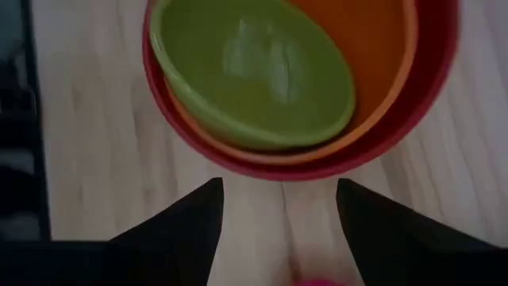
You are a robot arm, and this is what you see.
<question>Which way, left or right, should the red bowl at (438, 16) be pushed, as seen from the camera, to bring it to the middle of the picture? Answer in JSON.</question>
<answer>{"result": "left"}</answer>
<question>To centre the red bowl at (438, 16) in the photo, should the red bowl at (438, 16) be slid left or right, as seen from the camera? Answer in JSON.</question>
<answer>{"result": "left"}</answer>
